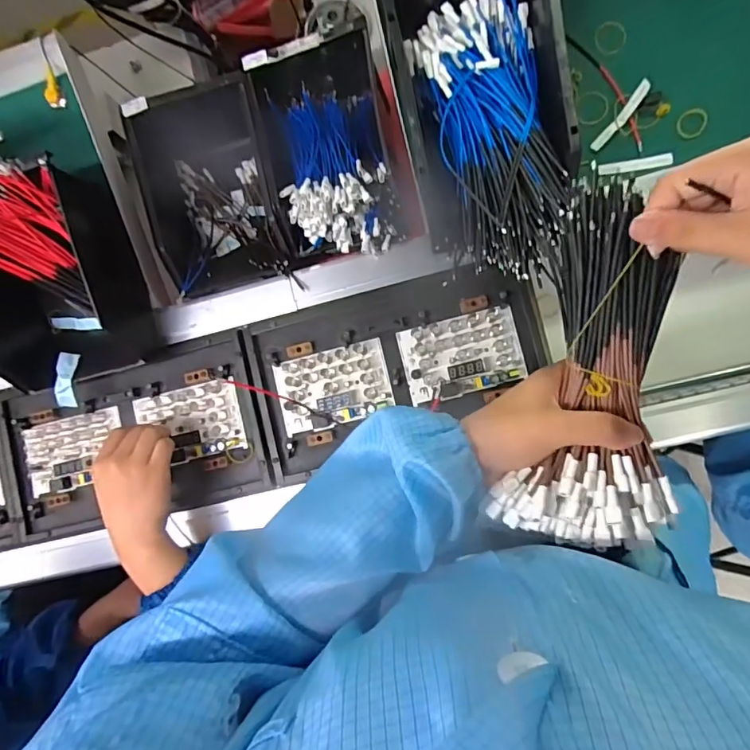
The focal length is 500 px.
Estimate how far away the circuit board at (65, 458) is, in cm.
63.2
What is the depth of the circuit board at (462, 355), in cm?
57.3
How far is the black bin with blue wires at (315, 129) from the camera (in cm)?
61.1
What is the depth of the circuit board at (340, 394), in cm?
59.1
